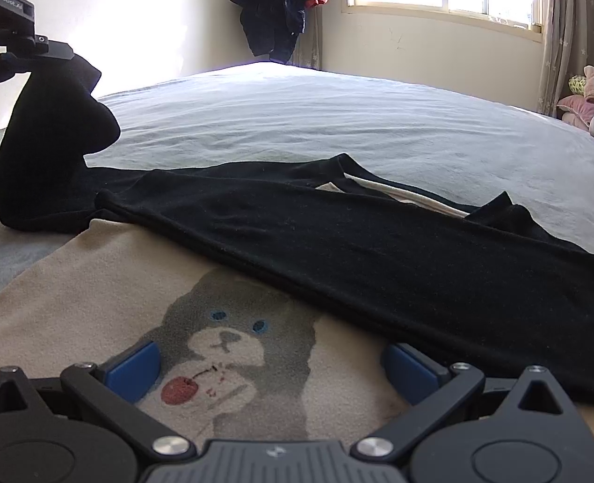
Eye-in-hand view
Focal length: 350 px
[request] Who is nearer to the camera, pixel 351,115 or pixel 356,7?
[reply] pixel 351,115
[request] please estimate depth for pixel 137,357
Report lengths in centimeters. Roughly is fine.
[reply] 11 cm
[request] How far does the camera sit from pixel 477,395? Report lengths in centimeters. Roughly is fine.
[reply] 8 cm
